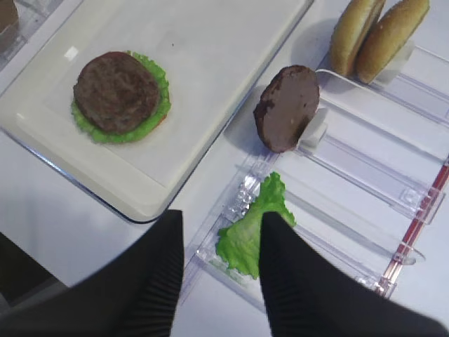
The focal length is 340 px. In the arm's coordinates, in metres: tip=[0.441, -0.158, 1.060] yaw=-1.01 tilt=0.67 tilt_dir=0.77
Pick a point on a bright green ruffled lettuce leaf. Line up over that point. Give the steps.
Bright green ruffled lettuce leaf: at (250, 227)
Going straight down, the gripper lands at: (261, 246)
Offset right in the image ~ -0.006 m
Offset up in the image ~ 0.015 m
Image right, in the arm's axes = (cos(yaw), sin(yaw)) = (cos(-1.01), sin(-1.01)) = (0.532, -0.847)
Image up, in the arm's axes = (-sin(yaw), cos(yaw)) = (0.847, 0.532)
Move = offset right * image right + offset up * image up = -0.006 * (0.532, -0.847) + 0.015 * (0.847, 0.532) = (0.010, 0.013) m
Target = tip + move = (0.441, -0.158) + (0.010, 0.013) = (0.451, -0.145) m
Length of the move = sqrt(0.010**2 + 0.013**2) = 0.016 m
Lined up before the move (within 0.02 m)? 0.016 < 0.02, so yes
